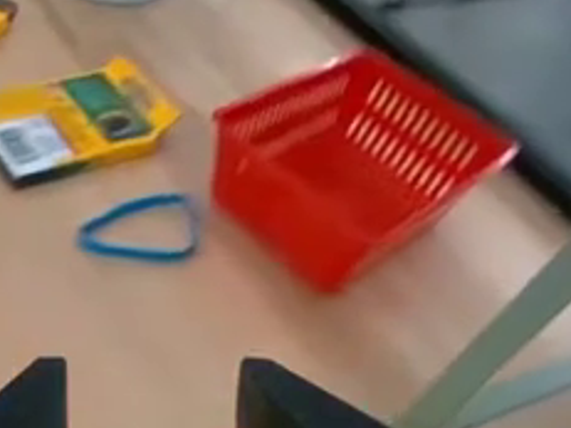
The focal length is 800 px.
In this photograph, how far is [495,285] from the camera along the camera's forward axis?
1.664ft

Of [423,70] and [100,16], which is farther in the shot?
[423,70]

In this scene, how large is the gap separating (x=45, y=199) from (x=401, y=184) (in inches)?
9.15

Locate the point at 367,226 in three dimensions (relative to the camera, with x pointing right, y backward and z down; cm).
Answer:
(4.5, -50.4, 0.8)

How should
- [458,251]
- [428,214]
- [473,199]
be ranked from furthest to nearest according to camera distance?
1. [473,199]
2. [458,251]
3. [428,214]

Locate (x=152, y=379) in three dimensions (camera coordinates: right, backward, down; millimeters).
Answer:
(-61, -366, 76)

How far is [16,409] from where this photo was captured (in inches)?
3.19

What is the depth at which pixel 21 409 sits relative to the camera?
0.081 m

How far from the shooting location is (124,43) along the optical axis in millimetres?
560

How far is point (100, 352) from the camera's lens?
14.42 inches

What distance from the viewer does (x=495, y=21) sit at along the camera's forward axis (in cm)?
290.2

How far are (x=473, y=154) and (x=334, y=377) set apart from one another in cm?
18.0

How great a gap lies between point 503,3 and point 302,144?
2.660m

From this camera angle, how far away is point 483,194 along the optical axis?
57.2cm

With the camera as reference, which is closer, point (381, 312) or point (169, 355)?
point (169, 355)

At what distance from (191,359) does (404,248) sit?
0.554 ft

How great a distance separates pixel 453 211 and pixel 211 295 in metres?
0.195

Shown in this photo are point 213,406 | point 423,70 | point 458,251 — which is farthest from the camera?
point 423,70

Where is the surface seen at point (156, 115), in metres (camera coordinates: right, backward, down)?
(-0.079, -0.492, -0.061)

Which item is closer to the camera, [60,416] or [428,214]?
[60,416]

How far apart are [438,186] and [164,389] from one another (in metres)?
0.243

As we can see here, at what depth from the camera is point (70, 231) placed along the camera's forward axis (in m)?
0.414

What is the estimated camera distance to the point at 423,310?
1.536 feet
